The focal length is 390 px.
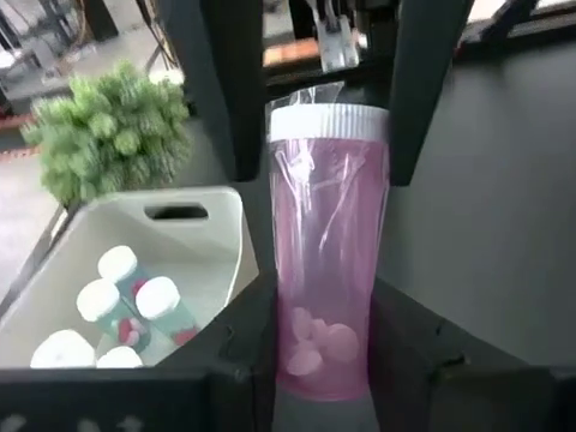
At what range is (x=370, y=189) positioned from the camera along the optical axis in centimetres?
8.1

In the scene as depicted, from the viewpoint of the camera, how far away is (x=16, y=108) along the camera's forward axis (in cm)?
296.3

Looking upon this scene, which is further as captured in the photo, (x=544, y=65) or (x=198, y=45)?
(x=544, y=65)

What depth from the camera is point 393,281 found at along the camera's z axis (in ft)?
0.966

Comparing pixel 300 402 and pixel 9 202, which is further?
pixel 9 202

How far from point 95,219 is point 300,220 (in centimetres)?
27.2

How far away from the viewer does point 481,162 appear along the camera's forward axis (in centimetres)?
36.5

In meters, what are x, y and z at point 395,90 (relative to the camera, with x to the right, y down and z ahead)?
(0.020, -0.023, 0.072)

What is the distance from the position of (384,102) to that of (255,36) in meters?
0.406

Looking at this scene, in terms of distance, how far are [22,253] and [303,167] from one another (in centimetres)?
208.1

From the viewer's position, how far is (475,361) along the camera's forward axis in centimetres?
6.0

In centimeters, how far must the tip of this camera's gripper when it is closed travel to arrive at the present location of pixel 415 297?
19.5

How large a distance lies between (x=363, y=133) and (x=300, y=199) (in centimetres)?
1.8

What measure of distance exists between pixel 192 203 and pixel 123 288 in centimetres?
8.0

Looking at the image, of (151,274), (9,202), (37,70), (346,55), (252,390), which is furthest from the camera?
(37,70)

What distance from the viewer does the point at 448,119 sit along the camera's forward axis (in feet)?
1.383

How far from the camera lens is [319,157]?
7.8 centimetres

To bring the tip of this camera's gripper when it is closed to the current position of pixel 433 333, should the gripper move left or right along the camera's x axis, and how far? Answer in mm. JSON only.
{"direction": "right", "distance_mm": 17}

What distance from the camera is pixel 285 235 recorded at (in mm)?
85

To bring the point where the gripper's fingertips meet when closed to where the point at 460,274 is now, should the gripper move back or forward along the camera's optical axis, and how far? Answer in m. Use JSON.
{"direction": "forward", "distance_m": 0.178}

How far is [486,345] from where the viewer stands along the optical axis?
0.216 ft

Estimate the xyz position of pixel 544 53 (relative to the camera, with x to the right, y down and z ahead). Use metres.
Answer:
(0.312, -0.198, 0.473)

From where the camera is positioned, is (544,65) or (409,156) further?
(544,65)

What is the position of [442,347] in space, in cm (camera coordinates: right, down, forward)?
(2.6, 2.2, 6.4)

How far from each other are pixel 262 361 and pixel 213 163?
0.403 m

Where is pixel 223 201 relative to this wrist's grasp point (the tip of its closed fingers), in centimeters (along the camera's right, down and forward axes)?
(-5.6, -3.1, 17.6)

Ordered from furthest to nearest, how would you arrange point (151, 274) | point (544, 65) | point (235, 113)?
point (544, 65) → point (151, 274) → point (235, 113)
